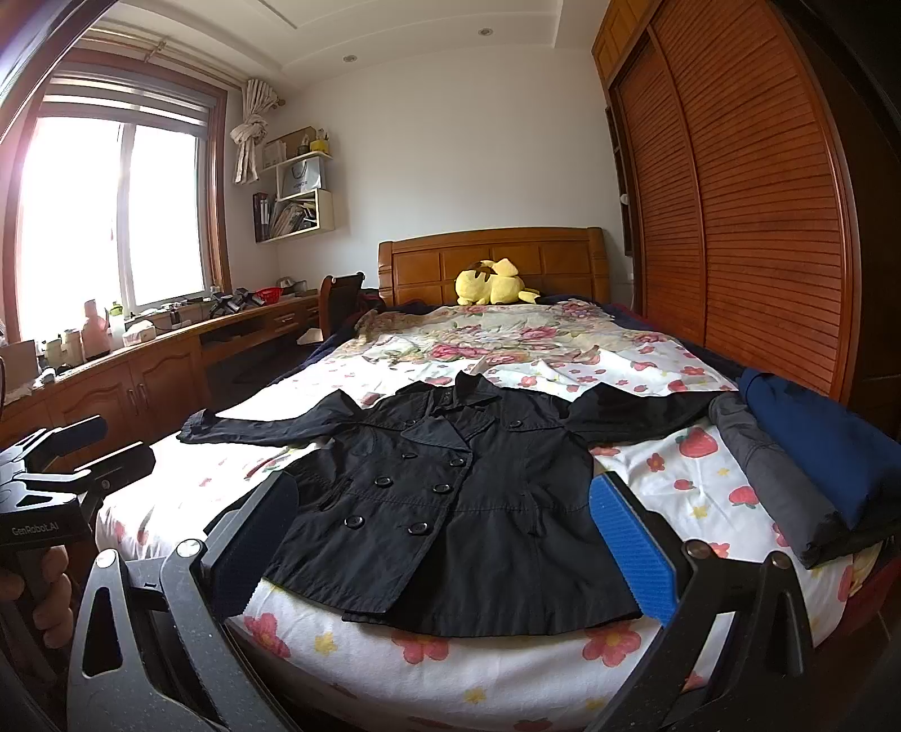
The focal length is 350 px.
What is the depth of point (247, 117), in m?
1.596
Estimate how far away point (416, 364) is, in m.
1.123
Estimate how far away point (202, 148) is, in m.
1.483
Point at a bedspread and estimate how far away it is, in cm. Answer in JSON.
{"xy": [330, 669], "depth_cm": 21.0}
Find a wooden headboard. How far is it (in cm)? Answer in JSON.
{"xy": [558, 260], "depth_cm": 192.9}
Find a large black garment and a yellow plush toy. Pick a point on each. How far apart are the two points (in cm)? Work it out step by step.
Large black garment: at (442, 517), depth ~ 39.6 cm
Yellow plush toy: at (489, 280), depth ~ 185.6 cm
Offset across the image ~ 76.4 cm
Depth offset = 185.6 - 39.6 = 146.0 cm
Total distance = sqrt(offset across the image**2 + depth offset**2) = sqrt(76.4**2 + 146.0**2) = 164.8 cm
